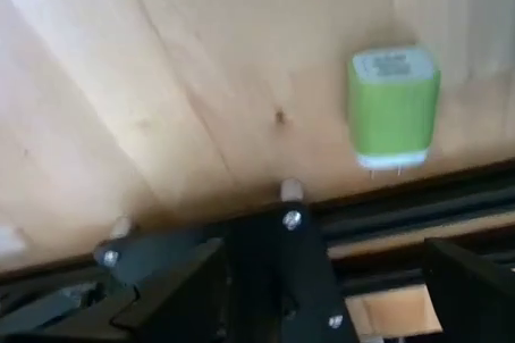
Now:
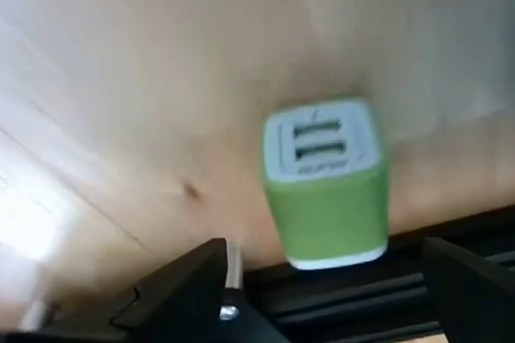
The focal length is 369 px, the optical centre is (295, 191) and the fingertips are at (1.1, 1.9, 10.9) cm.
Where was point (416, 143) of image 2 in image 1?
[451, 89]
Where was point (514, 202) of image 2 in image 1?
out of view
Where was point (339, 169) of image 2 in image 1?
[405, 76]
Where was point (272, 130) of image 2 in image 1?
[358, 61]
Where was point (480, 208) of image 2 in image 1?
[494, 158]
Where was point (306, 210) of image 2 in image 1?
[381, 107]
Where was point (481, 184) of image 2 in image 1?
[496, 135]
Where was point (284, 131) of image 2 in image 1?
[367, 60]
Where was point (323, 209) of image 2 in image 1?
[392, 108]
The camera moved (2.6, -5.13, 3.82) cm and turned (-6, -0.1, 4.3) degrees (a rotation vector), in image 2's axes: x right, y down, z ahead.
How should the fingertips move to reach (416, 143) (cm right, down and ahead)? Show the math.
Match in image 1: (451, 89)
Lens distortion: small
Corrected for the turn = (451, 89) rotated by (6, 0.1, -4.3) degrees = (448, 34)
Parallax in y = 34 - 143 = -109 px
Pixels from centre = 34 - 191 = -157 px
Depth = (focal length × move down - pixels from centre × move ahead) / parallax = (369 × (-5.13) - (-157) × 3.82) / (-109) = (-1892.97 - (-599.74)) / (-109) = -1293.23 / (-109) = 11.9 cm
Right of the camera = (x - centre x) × depth / focal length = (416 - 295) × 11.9 / 369 = 3.9 cm
Down from the camera = (y - centre y) × depth / focal length = (143 - 191) × 11.9 / 369 = -1.5 cm
From the fingertips = (right, down, depth) - fingertips = (3.9, -1.5, 11.9) - (1.1, 1.9, 10.9) = (2.8, -3.4, 1.0) cm
Between the fingers? no
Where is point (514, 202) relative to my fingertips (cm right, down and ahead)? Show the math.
Match in image 1: out of view, so can't triangulate
Depth ≈ 14.6 cm
Right of the camera = (x - centre x) × depth / focal length = (514 - 295) × 14.6 / 369 = 8.7 cm
Down from the camera = (y - centre y) × depth / focal length = (202 - 191) × 14.6 / 369 = 0.4 cm
From the fingertips = (right, down, depth) - fingertips = (8.7, 0.4, 14.6) - (1.1, 1.9, 10.9) = (7.6, -1.5, 3.7) cm
Between the fingers? no
